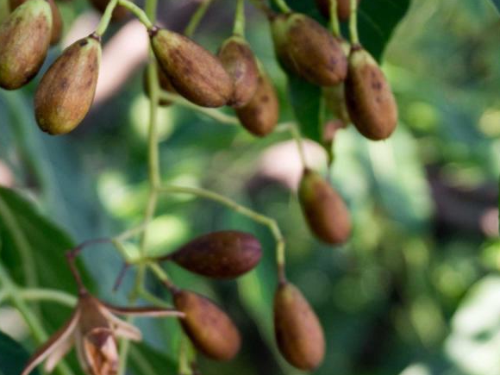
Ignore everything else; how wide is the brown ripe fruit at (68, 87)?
about 1.0 centimetres
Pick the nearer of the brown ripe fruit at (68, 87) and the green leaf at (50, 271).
the brown ripe fruit
